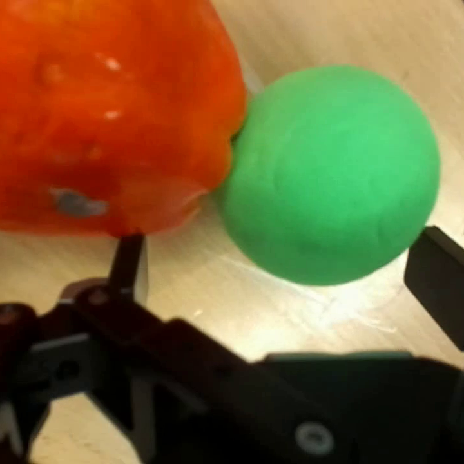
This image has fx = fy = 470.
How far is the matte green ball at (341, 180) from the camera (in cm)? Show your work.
Actual span ≈ 5.5 cm
Edges: (236, 139), (429, 215)
Apparent span = √((429 − 236)² + (215 − 139)²) = 207 px
Depth = focal length × actual span ÷ apparent span = 470 × 5.5 ÷ 207 = 12.5 cm
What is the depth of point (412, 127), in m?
0.120
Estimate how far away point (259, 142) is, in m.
0.124
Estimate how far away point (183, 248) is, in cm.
16.4
